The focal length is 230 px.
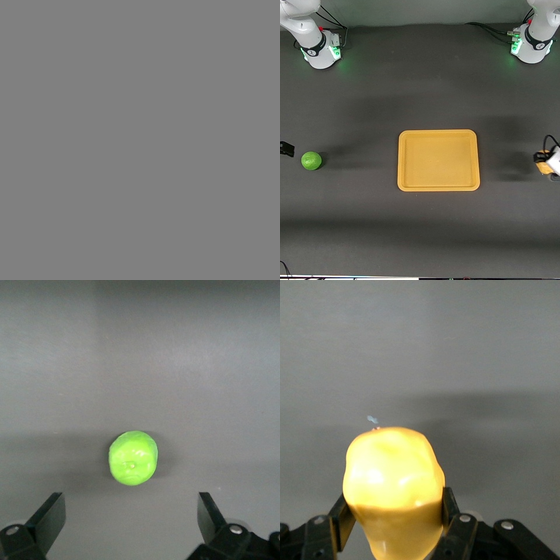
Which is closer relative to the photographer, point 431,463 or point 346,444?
point 431,463

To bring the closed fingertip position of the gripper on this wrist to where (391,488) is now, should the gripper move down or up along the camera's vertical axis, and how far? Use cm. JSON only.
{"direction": "up", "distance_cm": 2.7}

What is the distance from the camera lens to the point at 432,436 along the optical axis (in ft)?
0.837

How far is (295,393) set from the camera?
24.0cm

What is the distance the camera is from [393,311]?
0.735ft

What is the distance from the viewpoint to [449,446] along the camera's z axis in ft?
0.847

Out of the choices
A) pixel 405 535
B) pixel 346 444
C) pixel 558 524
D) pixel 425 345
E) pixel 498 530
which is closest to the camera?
pixel 498 530

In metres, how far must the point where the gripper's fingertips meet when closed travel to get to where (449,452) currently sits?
0.112

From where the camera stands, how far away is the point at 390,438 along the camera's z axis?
132mm

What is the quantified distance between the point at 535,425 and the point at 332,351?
0.234m

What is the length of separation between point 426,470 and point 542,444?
0.617 ft

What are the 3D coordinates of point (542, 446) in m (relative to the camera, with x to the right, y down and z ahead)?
(0.140, 0.030, 0.261)

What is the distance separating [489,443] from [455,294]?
16.1cm

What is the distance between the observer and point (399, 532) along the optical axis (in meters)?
0.129

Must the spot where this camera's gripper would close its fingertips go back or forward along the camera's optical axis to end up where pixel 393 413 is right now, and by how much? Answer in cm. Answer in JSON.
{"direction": "forward", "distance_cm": 8.5}

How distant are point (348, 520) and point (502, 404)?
191 mm

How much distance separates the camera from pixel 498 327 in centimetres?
23.0

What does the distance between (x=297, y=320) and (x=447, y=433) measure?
0.196 meters

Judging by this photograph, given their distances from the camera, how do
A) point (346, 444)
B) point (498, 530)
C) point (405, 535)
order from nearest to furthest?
1. point (498, 530)
2. point (405, 535)
3. point (346, 444)

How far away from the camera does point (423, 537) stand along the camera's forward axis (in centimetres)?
13.6

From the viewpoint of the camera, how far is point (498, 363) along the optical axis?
0.782 ft

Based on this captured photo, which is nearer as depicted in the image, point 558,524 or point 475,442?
point 475,442

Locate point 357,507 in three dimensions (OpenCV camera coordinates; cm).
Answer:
(-3.6, 5.0, 12.6)

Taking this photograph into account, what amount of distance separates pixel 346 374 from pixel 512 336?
176 millimetres

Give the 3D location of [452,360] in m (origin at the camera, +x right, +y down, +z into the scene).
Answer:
(0.033, -0.061, 0.237)

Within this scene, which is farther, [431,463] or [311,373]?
[311,373]

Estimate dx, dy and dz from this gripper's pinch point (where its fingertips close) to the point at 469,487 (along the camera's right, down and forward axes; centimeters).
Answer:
(7.4, 1.7, 10.8)
